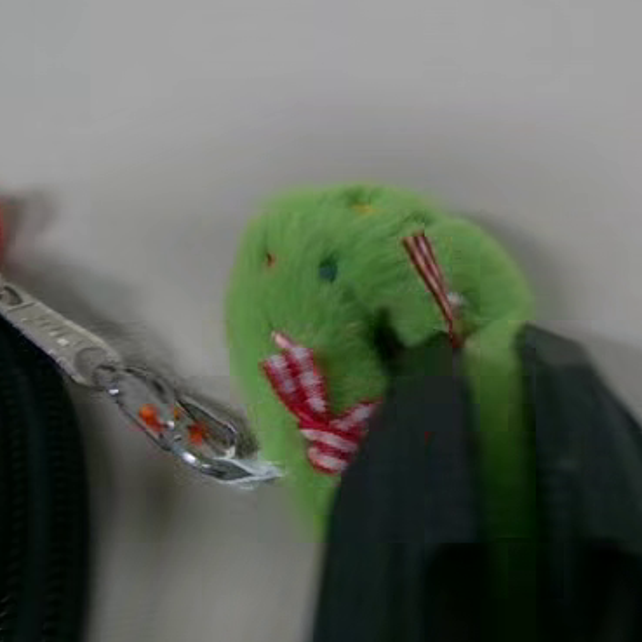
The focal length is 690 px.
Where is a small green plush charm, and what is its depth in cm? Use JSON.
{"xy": [352, 274], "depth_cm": 9.9}
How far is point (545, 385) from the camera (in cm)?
8.0
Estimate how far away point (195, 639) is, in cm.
10.1
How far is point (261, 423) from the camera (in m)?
0.098
